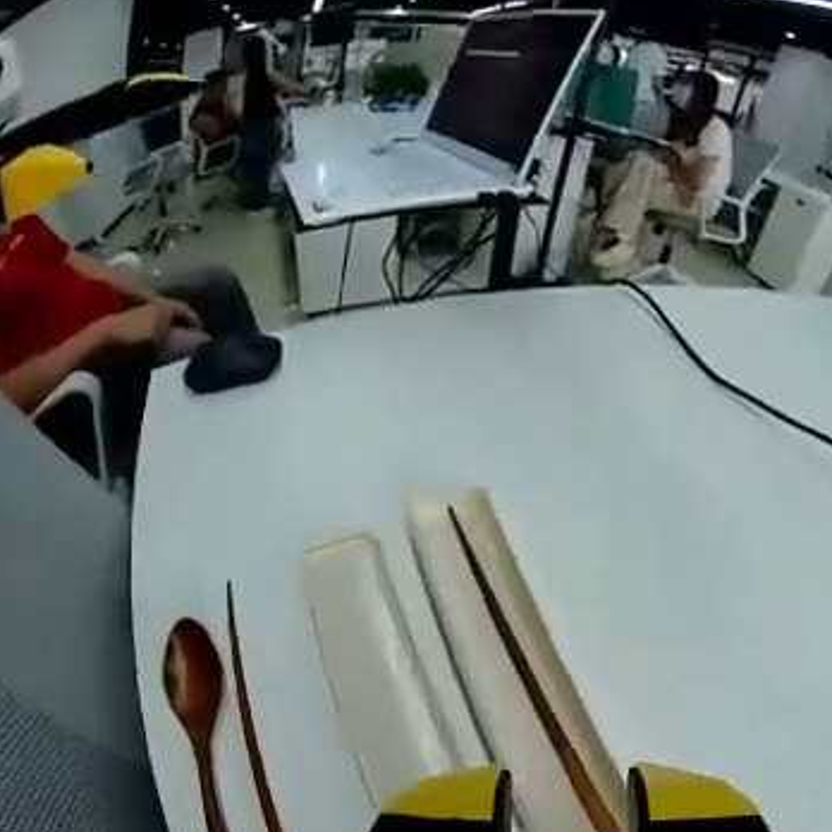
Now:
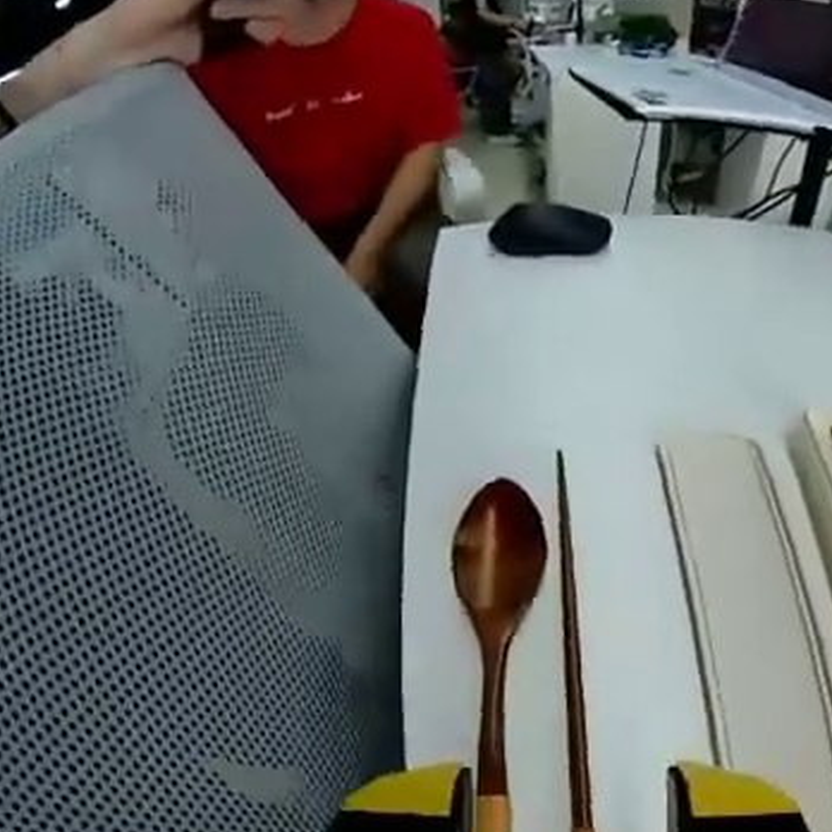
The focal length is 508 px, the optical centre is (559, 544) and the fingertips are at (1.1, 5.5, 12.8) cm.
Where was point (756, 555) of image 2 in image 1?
[376, 639]
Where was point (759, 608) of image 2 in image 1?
[383, 682]
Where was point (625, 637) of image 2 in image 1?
[286, 724]
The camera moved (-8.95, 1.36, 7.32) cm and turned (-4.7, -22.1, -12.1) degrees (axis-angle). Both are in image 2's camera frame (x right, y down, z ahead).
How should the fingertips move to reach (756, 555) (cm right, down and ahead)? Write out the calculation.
Match in image 1: (376, 639)
Lens distortion: too large to triangulate
Estimated depth ~ 22.2 cm
Right of the camera ~ 9.1 cm
Down from the camera ~ 0.5 cm
Offset = (right, down, depth) - fingertips = (9.1, 0.5, 22.2) - (1.1, 5.5, 12.8) = (8.0, -5.0, 9.4) cm
If I closed now, would that point be between the fingertips? no
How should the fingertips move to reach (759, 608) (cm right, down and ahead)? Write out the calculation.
Match in image 1: (383, 682)
Lens distortion: too large to triangulate
Estimated depth ~ 20.9 cm
Right of the camera ~ 8.8 cm
Down from the camera ~ 2.8 cm
Offset = (right, down, depth) - fingertips = (8.8, 2.8, 20.9) - (1.1, 5.5, 12.8) = (7.7, -2.7, 8.1) cm
If I closed now, would that point be between the fingertips? no
